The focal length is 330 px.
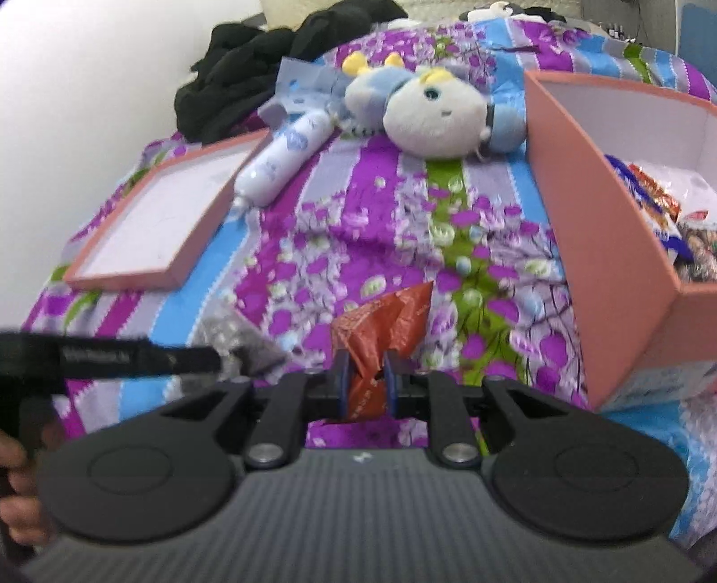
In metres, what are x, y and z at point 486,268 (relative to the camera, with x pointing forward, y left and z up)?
(0.241, -0.092, 0.006)

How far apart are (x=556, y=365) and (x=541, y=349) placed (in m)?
0.02

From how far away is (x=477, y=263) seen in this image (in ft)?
0.80

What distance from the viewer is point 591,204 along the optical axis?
6.83 inches

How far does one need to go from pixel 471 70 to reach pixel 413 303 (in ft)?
1.82

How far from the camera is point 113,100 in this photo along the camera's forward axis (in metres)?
1.03

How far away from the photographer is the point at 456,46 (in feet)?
1.69

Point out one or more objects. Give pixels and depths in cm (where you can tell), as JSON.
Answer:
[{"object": "deep pink box", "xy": [596, 233], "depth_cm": 16.8}, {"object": "grey packet", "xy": [242, 341]}]

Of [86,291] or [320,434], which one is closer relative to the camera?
[320,434]

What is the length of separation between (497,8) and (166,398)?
170.5 cm

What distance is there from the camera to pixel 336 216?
0.36 m

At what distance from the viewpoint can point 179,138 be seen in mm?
820

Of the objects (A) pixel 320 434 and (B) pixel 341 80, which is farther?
(B) pixel 341 80

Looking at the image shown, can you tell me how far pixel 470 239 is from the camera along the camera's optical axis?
0.29 m

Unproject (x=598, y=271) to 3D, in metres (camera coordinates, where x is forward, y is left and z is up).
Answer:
(0.167, -0.144, 0.004)

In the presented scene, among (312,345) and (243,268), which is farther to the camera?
(243,268)

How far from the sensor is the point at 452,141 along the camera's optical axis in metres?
0.35

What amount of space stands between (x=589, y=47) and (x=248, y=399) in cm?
84.5
